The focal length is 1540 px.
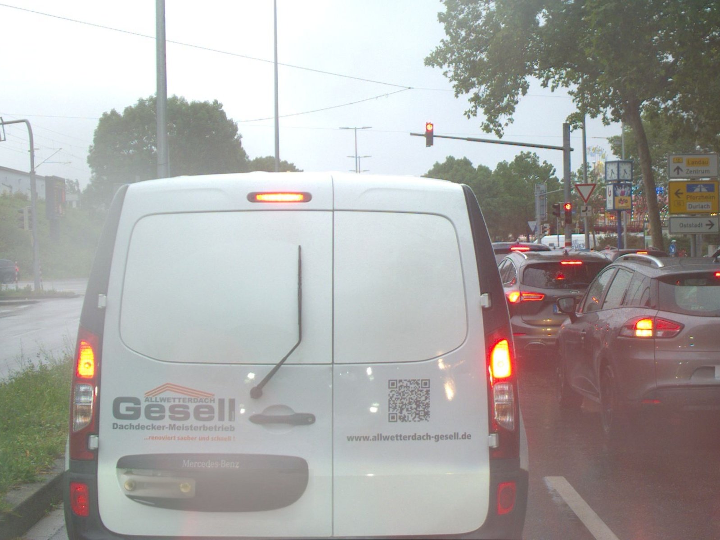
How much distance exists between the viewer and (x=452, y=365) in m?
5.50

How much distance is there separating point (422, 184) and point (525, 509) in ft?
4.04

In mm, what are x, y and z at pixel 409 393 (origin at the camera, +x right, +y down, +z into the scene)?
(175, 434, 5473)

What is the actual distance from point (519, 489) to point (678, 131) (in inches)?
1539

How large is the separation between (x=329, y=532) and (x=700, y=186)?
129 feet

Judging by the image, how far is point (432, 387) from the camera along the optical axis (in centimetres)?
550

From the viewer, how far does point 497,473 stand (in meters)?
5.51

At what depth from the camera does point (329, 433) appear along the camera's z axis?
550 cm

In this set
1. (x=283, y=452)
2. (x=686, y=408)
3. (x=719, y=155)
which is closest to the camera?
(x=283, y=452)

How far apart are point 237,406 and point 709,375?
6.55m

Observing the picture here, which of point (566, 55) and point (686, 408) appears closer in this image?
point (686, 408)

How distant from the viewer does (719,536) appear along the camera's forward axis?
11.2 metres

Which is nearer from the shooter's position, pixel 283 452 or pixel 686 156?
pixel 283 452

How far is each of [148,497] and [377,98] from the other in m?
1.63

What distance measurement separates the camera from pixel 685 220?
142 feet

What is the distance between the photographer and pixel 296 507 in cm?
542

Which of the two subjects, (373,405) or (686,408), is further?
(686,408)

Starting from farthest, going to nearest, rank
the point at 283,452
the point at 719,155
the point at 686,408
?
the point at 719,155 → the point at 686,408 → the point at 283,452

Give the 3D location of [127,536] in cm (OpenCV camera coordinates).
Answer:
(-83, 94, 548)

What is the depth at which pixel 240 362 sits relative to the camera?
5514 millimetres

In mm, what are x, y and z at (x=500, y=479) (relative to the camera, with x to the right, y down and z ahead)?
(502, 744, 5497)

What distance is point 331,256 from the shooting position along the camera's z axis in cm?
550

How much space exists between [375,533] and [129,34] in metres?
1.96
